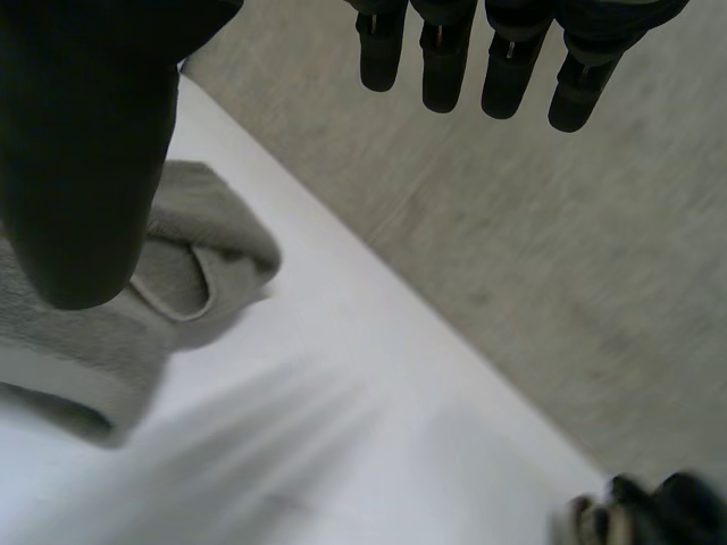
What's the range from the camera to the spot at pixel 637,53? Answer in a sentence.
Seen from the camera, the spot at pixel 637,53 lies at a depth of 60.9 centimeters.
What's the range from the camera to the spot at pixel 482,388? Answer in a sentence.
Seen from the camera, the spot at pixel 482,388 lies at a depth of 63.5 centimeters.
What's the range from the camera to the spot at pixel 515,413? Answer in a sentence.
Seen from the camera, the spot at pixel 515,413 lies at a depth of 63.7 centimeters.
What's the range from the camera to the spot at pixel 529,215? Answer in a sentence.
Seen from the camera, the spot at pixel 529,215 lies at a depth of 68.8 centimeters.
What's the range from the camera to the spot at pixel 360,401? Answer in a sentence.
Seen from the camera, the spot at pixel 360,401 lies at a depth of 42.3 centimeters.
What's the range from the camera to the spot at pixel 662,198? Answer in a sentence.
Seen from the camera, the spot at pixel 662,198 lies at a depth of 61.1 centimeters.
